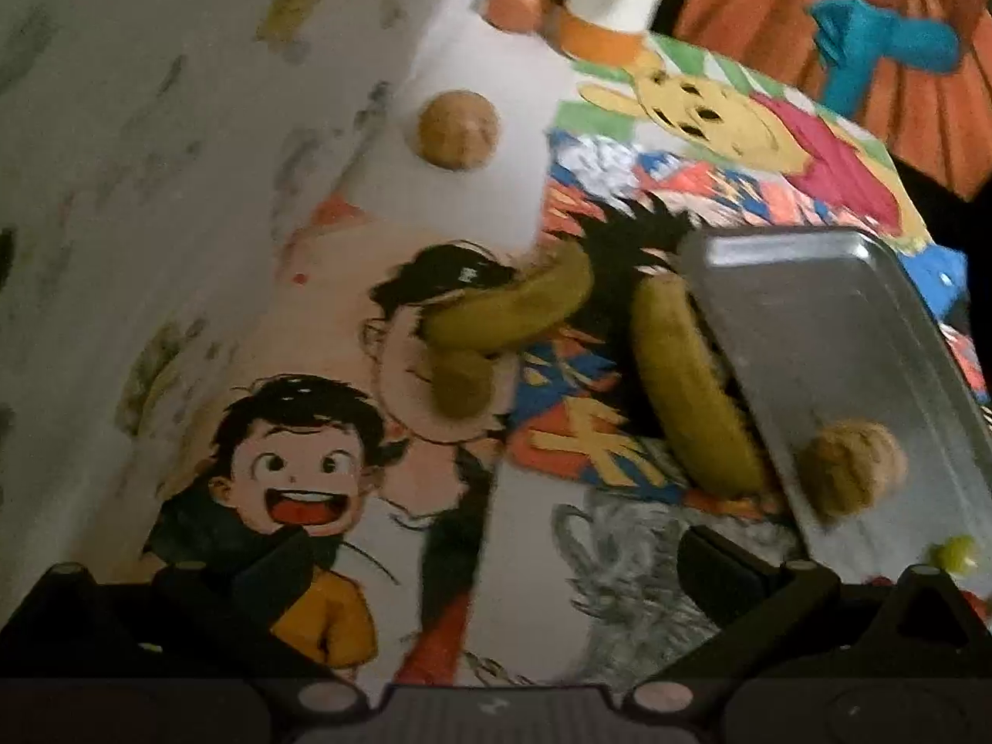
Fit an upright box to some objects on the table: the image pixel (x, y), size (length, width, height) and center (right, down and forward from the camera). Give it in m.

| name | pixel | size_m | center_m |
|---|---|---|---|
| small brown fruit | [851, 465] | [0.051, 0.039, 0.045] | [0.172, 0.051, 0.243] |
| yellow banana | [704, 430] | [0.117, 0.037, 0.030] | [0.089, 0.008, 0.266] |
| small brown fruit | [462, 381] | [0.027, 0.027, 0.022] | [-0.015, 0.005, 0.255] |
| yellow banana | [514, 315] | [0.096, 0.035, 0.028] | [0.011, -0.029, 0.277] |

